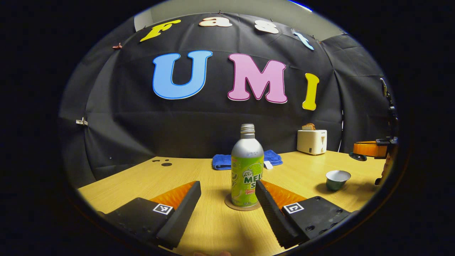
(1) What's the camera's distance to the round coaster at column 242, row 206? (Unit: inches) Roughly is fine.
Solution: 6 in.
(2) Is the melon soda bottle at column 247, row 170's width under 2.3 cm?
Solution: No.
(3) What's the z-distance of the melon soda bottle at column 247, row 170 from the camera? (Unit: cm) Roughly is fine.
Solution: 16 cm.
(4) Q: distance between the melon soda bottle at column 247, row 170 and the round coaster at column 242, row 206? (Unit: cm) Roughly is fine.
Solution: 9 cm.
